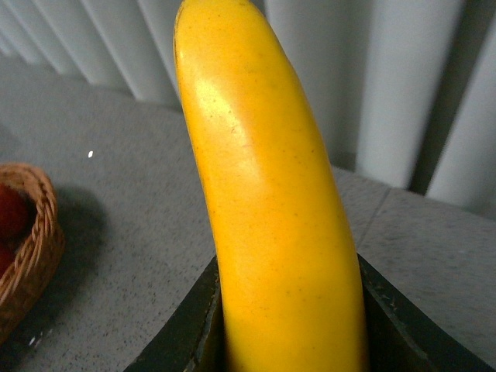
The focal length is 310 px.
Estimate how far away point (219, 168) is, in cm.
7.4
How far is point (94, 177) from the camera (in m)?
0.44
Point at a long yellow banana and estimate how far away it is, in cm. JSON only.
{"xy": [291, 284], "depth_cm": 6.5}
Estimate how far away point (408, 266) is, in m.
0.27
